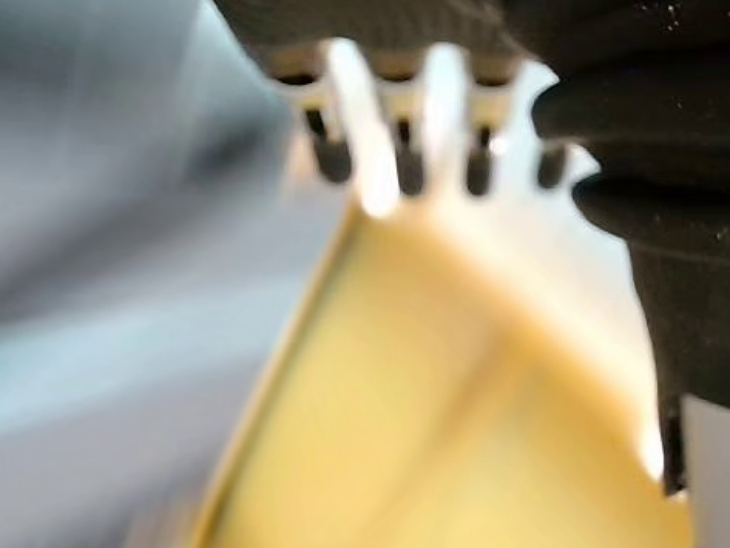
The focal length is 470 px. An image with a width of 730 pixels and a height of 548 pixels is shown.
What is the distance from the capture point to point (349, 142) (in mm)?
167

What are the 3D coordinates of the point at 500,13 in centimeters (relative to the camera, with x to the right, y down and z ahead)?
(2.2, -4.1, 7.2)

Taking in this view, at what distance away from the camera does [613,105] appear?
58 millimetres

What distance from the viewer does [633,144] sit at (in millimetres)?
61

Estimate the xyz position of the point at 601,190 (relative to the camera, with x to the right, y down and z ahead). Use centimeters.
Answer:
(3.8, -1.3, 7.1)

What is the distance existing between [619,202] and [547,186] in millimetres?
93

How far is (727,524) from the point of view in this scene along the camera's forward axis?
0.222 ft

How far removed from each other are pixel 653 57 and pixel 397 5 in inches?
2.04

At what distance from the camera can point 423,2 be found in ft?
0.285

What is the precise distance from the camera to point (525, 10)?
66mm

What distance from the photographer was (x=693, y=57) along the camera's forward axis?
50 millimetres

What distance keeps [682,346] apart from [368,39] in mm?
87

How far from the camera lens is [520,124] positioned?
9.22 inches

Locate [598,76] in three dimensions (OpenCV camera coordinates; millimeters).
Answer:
(32, -27, 61)

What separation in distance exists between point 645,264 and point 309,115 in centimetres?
11.0

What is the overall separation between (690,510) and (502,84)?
11.4 cm

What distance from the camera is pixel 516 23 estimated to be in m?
0.070
